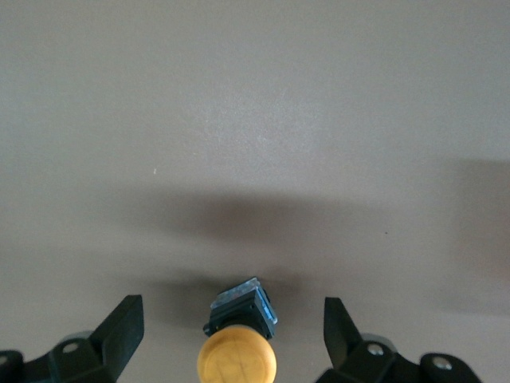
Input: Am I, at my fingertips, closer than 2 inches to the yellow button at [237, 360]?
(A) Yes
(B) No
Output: (A) Yes
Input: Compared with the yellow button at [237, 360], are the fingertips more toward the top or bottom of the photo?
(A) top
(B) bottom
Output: (A) top
